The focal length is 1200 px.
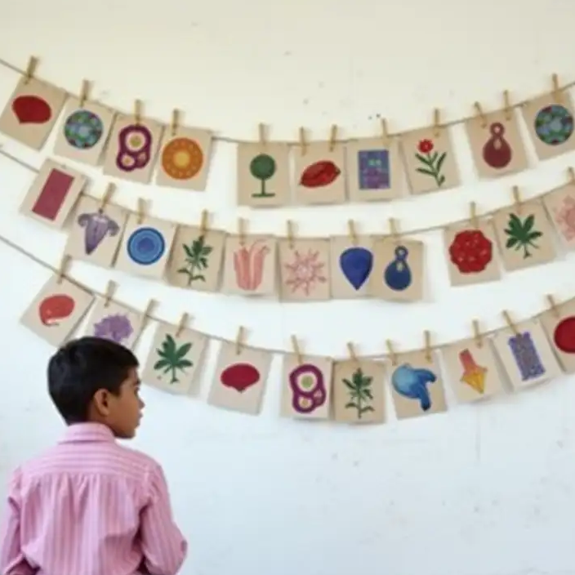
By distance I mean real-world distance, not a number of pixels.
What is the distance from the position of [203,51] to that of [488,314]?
44.7 inches

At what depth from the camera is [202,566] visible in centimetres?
339

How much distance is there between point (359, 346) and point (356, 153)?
56cm

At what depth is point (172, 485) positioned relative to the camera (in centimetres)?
343

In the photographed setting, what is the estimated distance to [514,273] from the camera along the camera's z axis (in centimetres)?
344

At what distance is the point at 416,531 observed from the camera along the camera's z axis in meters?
3.38

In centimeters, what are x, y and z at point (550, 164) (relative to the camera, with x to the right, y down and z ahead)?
(76, -36, 347)

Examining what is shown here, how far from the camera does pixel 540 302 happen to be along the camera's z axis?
343 cm

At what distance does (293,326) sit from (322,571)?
700 mm

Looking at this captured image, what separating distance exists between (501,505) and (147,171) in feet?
4.60

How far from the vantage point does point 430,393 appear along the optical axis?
11.2 ft

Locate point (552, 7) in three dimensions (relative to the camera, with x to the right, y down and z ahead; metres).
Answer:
(0.77, -0.82, 3.51)

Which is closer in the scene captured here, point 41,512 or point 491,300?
point 41,512

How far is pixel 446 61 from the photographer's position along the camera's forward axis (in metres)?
3.51

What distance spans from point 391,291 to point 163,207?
710mm

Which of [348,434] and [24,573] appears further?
[348,434]

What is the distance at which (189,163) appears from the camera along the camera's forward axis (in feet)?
11.5

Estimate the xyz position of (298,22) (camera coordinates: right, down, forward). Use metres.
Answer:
(0.03, -0.78, 3.55)

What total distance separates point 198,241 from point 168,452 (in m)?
0.61

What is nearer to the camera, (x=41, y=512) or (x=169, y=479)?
(x=41, y=512)

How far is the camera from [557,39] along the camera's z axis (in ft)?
11.5
